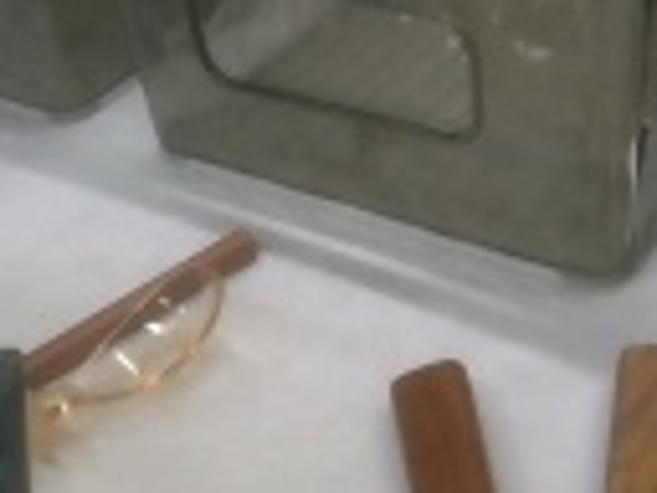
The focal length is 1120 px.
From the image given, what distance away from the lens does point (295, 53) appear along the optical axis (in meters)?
0.281

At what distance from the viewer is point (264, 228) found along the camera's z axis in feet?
0.978

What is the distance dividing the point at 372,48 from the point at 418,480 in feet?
0.353

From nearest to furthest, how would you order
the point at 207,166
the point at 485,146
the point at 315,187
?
1. the point at 485,146
2. the point at 315,187
3. the point at 207,166

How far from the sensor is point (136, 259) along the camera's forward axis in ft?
0.970

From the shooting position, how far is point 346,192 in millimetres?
294

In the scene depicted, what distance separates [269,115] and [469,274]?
6.9 centimetres

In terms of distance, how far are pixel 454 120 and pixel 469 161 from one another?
11 mm

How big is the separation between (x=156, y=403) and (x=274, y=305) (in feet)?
0.131

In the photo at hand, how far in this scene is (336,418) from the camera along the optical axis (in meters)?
0.239

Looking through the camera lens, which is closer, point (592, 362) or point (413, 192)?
point (592, 362)

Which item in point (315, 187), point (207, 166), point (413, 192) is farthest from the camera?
point (207, 166)

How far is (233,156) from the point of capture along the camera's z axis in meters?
0.315

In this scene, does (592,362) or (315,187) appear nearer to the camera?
(592,362)

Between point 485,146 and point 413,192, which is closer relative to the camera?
point 485,146

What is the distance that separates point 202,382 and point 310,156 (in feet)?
0.240

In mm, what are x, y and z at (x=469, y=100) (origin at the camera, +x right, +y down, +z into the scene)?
(32, -33, 265)

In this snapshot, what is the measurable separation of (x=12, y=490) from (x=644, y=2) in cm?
16.9

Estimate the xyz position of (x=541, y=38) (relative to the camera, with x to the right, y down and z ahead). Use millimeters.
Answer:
(42, -41, 230)

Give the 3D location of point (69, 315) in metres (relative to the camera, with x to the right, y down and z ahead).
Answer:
(-0.066, 0.018, 0.281)

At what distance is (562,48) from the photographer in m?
0.228

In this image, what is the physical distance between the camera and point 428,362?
0.249 m

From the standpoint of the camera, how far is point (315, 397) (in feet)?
0.803
